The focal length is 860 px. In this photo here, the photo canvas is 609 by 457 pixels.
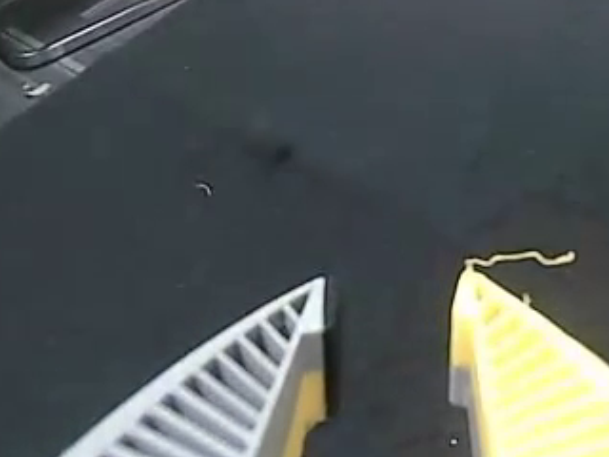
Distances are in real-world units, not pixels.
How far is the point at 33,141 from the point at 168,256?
123 mm

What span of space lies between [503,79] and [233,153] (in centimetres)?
14.0

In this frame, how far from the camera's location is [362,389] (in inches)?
12.95

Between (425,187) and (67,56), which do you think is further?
(67,56)

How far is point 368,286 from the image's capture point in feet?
1.18

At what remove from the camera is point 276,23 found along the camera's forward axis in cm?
49.4

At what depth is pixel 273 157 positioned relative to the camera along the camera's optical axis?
421 millimetres

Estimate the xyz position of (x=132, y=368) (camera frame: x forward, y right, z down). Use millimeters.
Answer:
(358, -68, 55)

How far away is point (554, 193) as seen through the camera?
368 mm

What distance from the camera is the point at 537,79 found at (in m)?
0.42

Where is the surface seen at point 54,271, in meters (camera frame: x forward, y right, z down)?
(0.403, -0.111, 0.018)

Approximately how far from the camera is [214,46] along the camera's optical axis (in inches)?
19.27

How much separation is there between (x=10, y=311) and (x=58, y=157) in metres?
0.09

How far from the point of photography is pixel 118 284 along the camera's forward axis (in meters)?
0.39

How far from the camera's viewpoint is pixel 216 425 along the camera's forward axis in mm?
98

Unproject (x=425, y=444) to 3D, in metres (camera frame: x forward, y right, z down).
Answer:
(0.309, 0.043, 0.075)

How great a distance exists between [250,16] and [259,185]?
140 mm

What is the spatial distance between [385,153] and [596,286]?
0.394ft

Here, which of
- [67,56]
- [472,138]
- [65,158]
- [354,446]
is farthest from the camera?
[67,56]

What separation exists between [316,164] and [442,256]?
0.08 metres

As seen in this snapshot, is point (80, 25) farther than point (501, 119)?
Yes

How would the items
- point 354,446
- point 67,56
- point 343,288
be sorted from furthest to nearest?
point 67,56
point 343,288
point 354,446

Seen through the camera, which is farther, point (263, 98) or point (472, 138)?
point (263, 98)
